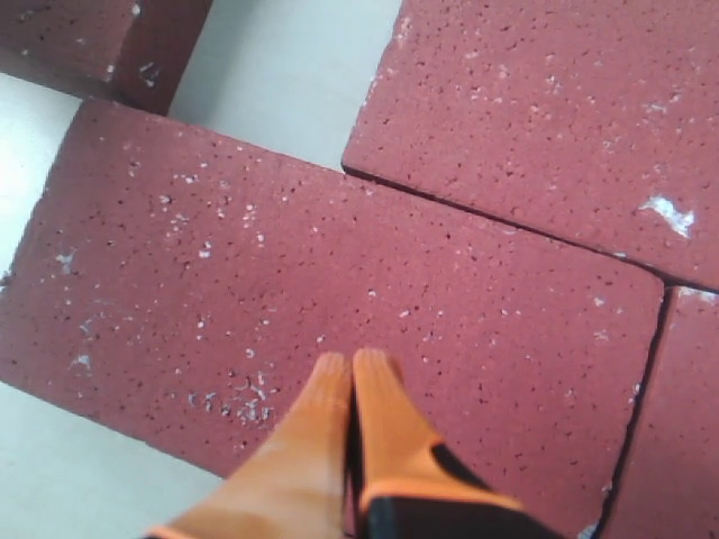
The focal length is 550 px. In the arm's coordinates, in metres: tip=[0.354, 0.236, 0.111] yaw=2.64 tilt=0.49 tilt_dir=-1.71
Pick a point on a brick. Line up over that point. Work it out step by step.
Brick: at (565, 122)
Going straight down, the gripper lands at: (393, 358)
Gap right in the image: about 0.061 m
Gap up in the image: about 0.086 m
Image right, in the arm's axes = (cos(yaw), sin(yaw)) = (cos(2.64), sin(2.64)) = (-0.877, 0.481)
Image up, in the arm's axes = (-sin(yaw), cos(yaw)) = (-0.481, -0.877)
Move = gap right * image right + gap up * image up = 0.061 * (-0.877, 0.481) + 0.086 * (-0.481, -0.877) = (-0.095, -0.046) m
Goal = tip + move = (0.354, 0.236) + (-0.095, -0.046) = (0.259, 0.190) m
Length of the move = sqrt((-0.095)^2 + (-0.046)^2) = 0.106 m
Lined up to begin with (within 0.02 m)? 0.106 >= 0.02, so no
